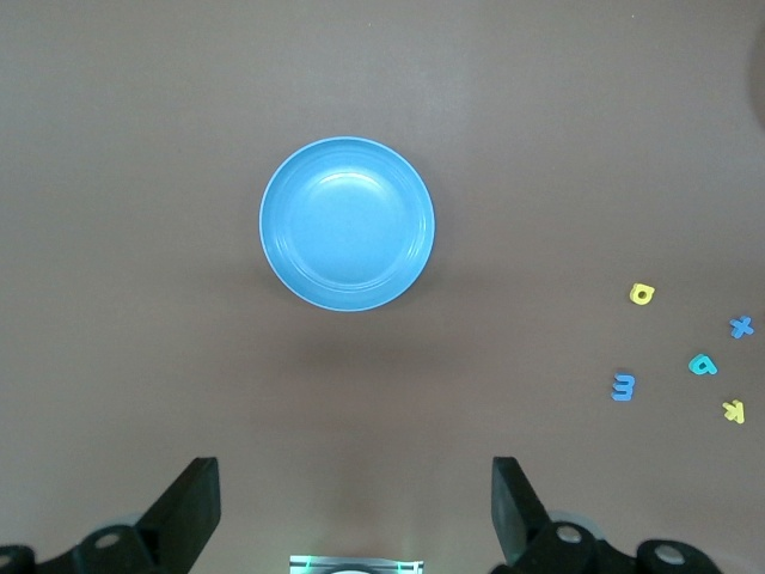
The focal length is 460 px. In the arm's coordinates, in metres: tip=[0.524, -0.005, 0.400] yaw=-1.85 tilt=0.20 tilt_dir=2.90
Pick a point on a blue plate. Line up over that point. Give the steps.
Blue plate: pixel (347, 208)
Going straight down, the gripper lands at: (374, 250)
Error right in the picture ≈ -0.031 m
Error up in the picture ≈ 0.049 m
Picture right, in the arm's axes = (cos(yaw), sin(yaw)) = (cos(-1.85), sin(-1.85)) = (-0.276, -0.961)
Picture up, in the arm's axes = (-sin(yaw), cos(yaw)) = (0.961, -0.276)
Move = error right × picture right + error up × picture up = -0.031 × (-0.276, -0.961) + 0.049 × (0.961, -0.276) = (0.056, 0.016) m
Target = tip + move = (0.524, -0.005) + (0.056, 0.016) = (0.580, 0.011) m
Length of the move = √(0.056² + 0.016²) = 0.058 m
Lined up already (within 0.02 m)? 0.058 ≥ 0.02, so no
